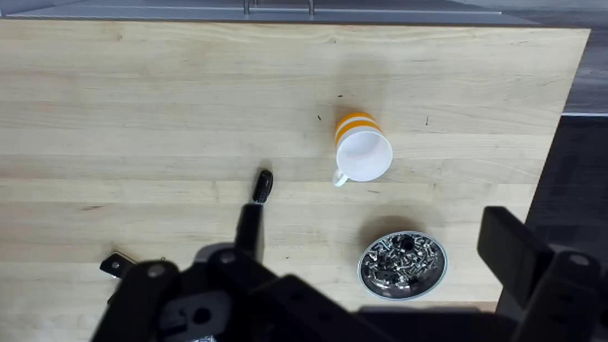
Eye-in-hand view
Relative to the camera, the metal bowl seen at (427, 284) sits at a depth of 70 centimeters.
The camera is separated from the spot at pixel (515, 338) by 8 centimeters.
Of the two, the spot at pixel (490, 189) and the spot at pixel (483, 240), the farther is the spot at pixel (490, 189).
